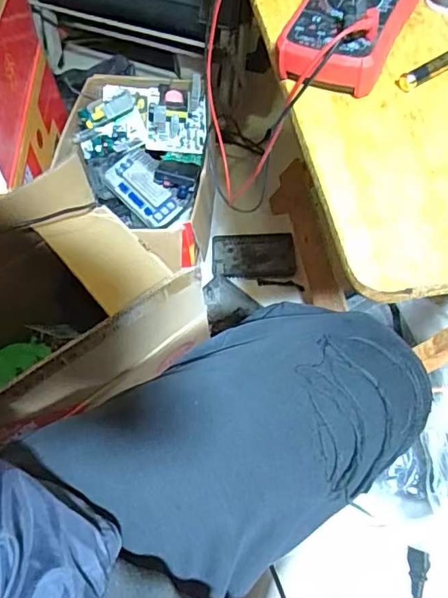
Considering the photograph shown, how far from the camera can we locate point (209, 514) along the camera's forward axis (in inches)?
13.72

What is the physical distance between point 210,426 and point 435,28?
41.3 cm

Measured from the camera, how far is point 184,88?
97.0cm

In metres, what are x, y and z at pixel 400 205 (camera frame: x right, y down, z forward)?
(0.126, -0.067, 0.375)

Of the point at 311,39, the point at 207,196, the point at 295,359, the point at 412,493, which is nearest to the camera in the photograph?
the point at 295,359

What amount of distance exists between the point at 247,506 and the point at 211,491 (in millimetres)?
27

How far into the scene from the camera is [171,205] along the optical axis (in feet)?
2.92

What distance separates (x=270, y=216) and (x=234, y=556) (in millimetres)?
800

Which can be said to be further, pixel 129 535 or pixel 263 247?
pixel 263 247

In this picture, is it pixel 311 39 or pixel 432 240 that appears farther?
pixel 311 39

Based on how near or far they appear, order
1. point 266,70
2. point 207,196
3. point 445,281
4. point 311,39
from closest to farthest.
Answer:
point 445,281 → point 311,39 → point 207,196 → point 266,70

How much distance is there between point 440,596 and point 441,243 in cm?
57.7

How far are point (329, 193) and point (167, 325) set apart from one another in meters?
0.28

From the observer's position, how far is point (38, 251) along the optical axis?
0.70m

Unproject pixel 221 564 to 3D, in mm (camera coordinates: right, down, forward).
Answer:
(-1, 176, 356)

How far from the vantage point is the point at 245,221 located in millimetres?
1075

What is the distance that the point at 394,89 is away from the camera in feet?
1.43

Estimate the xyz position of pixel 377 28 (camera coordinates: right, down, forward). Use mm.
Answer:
(120, -212, 403)

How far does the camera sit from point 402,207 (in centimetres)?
37.5

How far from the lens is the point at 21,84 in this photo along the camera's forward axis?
32.19 inches

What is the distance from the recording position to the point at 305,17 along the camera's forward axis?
16.95 inches

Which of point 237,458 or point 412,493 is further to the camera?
point 412,493

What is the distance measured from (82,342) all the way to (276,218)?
653mm
